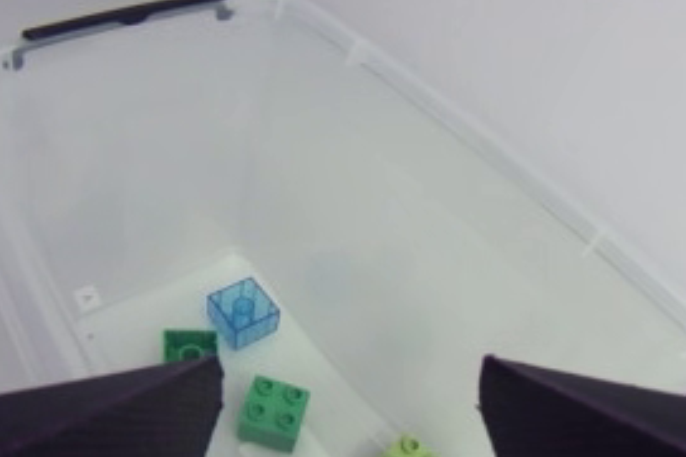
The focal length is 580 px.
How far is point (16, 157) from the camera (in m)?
0.24
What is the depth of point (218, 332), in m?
0.34
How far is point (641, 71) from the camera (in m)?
0.41
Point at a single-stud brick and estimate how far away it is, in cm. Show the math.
Position in the image: (243, 311)
Edge pixels: (214, 326), (270, 298)
Apparent size = sqrt((270 - 214)^2 + (326 - 298)^2) = 63 px
Real size ≈ 3.8 cm
Distance from the camera = focal length * real size / apparent size = 580 * 3.8 / 63 = 35.0 cm
